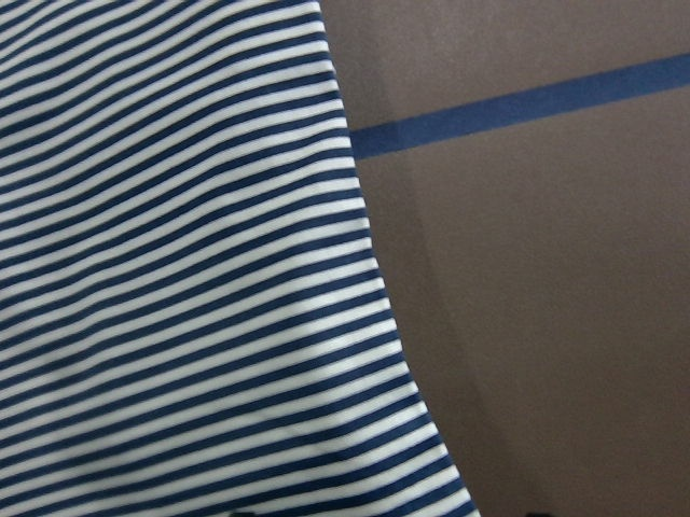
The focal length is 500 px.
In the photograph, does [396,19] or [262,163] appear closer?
[262,163]

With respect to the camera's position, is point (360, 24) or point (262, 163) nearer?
point (262, 163)

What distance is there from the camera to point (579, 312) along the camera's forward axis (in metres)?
0.156

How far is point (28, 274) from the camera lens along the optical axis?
164 millimetres

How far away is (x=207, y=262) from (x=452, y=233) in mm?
77

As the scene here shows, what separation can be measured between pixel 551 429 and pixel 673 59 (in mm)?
123

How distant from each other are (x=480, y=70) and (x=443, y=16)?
0.073 ft

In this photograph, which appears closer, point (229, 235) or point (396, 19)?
point (229, 235)

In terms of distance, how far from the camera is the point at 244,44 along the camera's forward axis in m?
0.151

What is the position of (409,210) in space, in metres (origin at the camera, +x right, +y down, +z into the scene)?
(0.020, -0.015, 0.162)

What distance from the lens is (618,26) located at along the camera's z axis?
6.32 inches

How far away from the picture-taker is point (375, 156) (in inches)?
6.49

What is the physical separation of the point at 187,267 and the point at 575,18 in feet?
0.483

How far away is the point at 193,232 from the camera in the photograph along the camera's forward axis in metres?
0.149

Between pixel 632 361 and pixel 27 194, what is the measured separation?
0.202 metres

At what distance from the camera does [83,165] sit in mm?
162

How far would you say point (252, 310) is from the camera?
5.51 inches

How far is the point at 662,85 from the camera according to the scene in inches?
6.20

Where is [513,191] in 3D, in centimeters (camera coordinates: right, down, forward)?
(5.4, -2.1, 16.0)

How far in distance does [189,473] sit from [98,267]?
70mm

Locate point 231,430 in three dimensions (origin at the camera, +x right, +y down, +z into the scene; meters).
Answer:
(-0.032, 0.048, 0.137)
